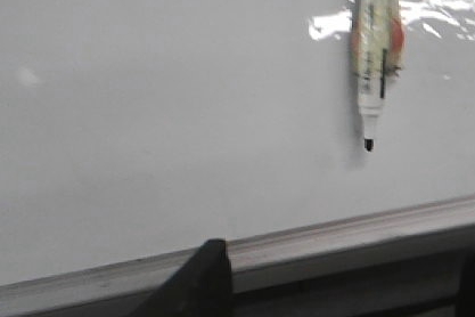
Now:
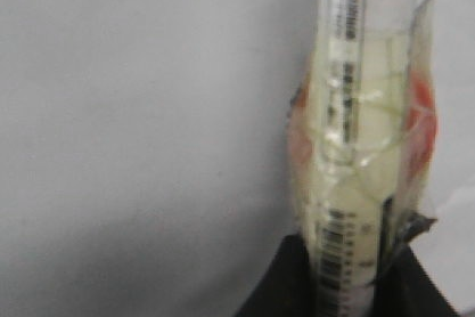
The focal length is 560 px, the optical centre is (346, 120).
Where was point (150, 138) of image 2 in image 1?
[311, 74]
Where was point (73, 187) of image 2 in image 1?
[275, 89]
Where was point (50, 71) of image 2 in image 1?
[284, 38]
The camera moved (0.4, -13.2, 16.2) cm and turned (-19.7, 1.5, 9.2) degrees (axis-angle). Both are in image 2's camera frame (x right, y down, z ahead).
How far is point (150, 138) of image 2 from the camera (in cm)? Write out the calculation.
Same point in image 1: (311, 74)
Lens distortion: small
Corrected for the turn = (311, 74) rotated by (19.7, -1.5, -9.2) degrees = (268, -125)
Parallax in y = -125 - 138 = -263 px
Pixels from centre = -125 - 120 = -245 px
Depth = (focal length * move down - pixels from centre * move ahead) / parallax = (560 * (-13.2) - (-245) * 16.2) / (-263) = (-7392 - (-3969)) / (-263) = -3423 / (-263) = 13.0 cm
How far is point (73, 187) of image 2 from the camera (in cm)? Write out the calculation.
Same point in image 1: (275, 89)
Lens distortion: small
Corrected for the turn = (275, 89) rotated by (19.7, -1.5, -9.2) degrees = (233, -101)
Parallax in y = -101 - 187 = -288 px
Pixels from centre = -101 - 120 = -221 px
Depth = (focal length * move down - pixels from centre * move ahead) / parallax = (560 * (-13.2) - (-221) * 16.2) / (-288) = (-7392 - (-3580.2)) / (-288) = -3811.8 / (-288) = 13.2 cm
